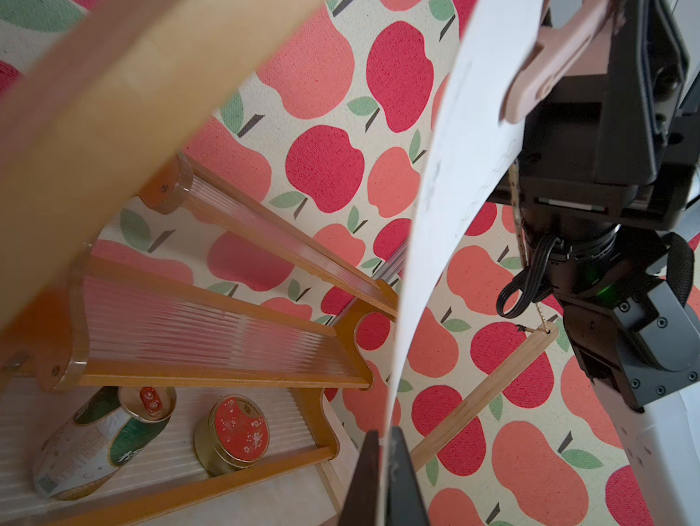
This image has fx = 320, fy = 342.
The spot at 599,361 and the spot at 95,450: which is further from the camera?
The spot at 95,450
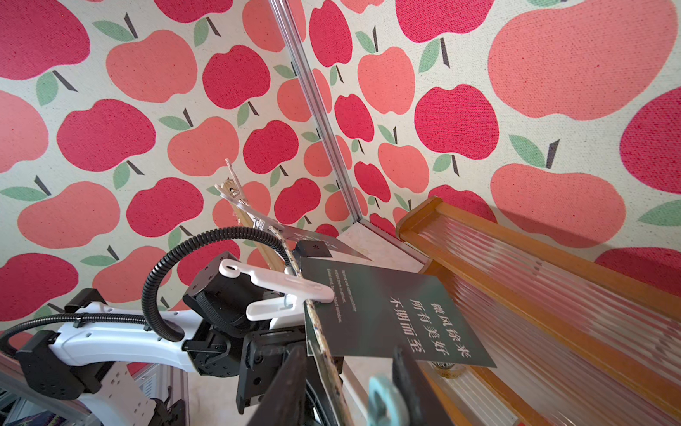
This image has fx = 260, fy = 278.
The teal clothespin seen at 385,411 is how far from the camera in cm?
7.6 cm
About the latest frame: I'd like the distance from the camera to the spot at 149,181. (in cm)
71.9 cm
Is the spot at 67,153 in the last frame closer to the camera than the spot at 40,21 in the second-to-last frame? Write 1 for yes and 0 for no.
0
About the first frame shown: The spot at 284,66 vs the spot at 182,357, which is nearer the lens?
The spot at 182,357
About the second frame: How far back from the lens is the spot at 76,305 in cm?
35.9 cm
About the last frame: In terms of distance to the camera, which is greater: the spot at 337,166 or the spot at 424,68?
The spot at 337,166
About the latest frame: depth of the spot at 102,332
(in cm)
33.0 cm
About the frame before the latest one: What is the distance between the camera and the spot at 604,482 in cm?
55.6 cm
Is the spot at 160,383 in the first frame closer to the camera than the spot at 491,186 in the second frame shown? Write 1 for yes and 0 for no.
1
